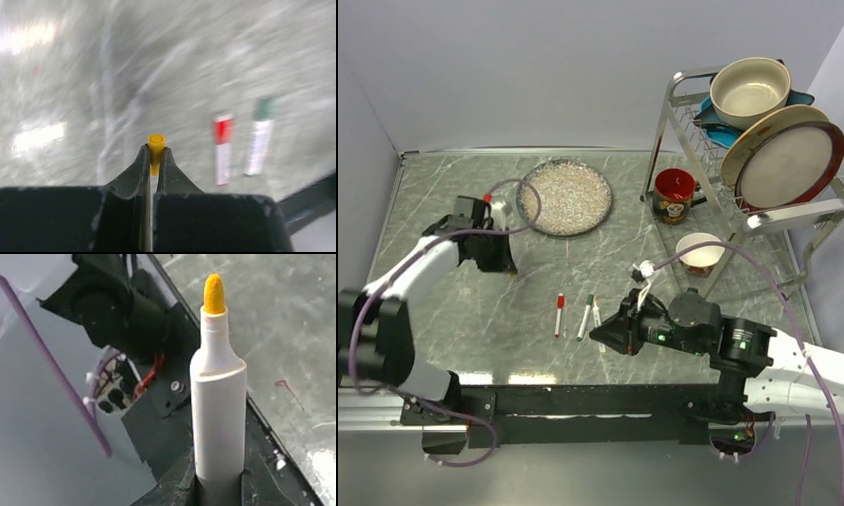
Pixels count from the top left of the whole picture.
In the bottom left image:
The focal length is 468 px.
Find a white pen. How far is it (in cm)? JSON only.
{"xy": [219, 418], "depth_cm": 10.7}
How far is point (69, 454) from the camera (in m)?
0.544
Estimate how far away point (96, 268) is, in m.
0.387
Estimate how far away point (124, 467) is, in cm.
48.8
